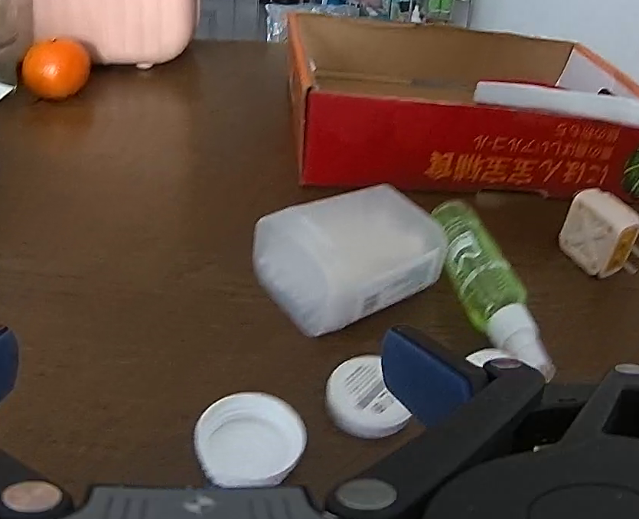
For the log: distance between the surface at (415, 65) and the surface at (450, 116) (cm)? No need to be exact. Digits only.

24

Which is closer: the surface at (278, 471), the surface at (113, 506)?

surface at (113, 506)

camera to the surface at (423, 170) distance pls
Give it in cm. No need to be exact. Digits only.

39

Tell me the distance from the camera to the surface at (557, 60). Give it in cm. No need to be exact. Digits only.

58

